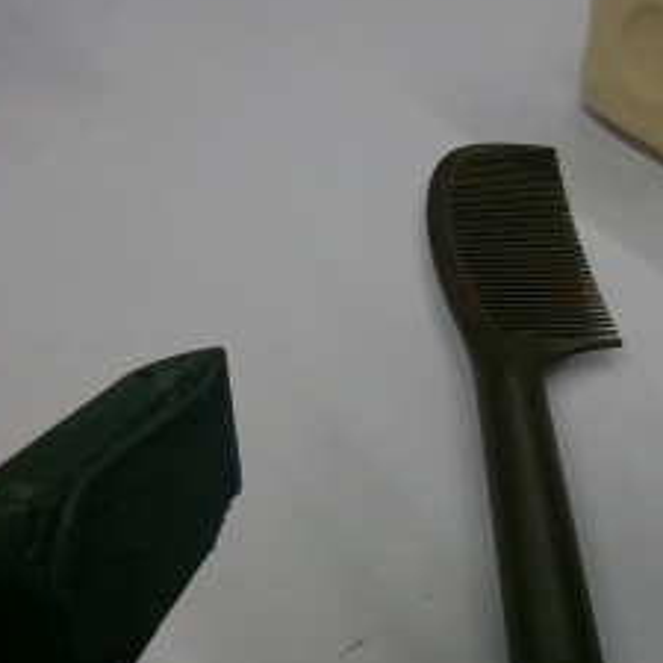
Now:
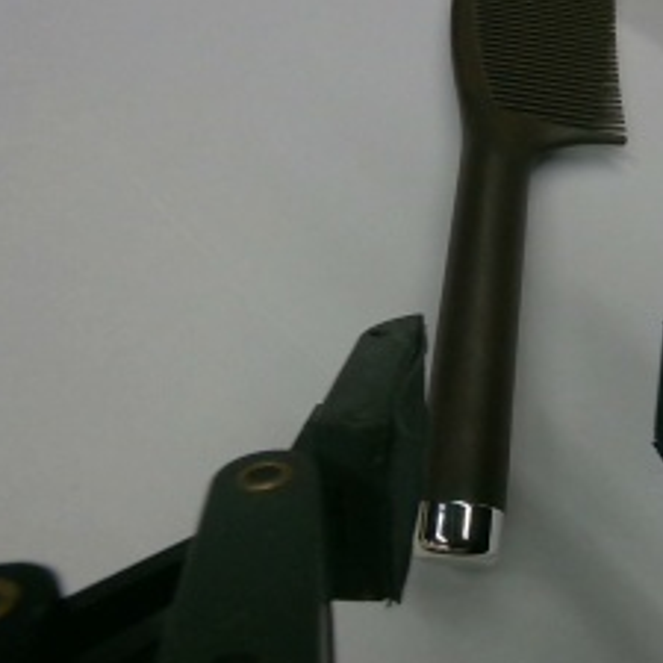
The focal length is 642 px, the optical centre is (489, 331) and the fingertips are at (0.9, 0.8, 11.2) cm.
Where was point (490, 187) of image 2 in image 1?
[517, 408]
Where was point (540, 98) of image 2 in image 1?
[533, 314]
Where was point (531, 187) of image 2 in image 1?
[549, 396]
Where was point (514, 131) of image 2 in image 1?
[521, 349]
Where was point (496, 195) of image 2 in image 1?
[525, 416]
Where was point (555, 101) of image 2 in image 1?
[547, 315]
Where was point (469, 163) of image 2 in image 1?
[487, 390]
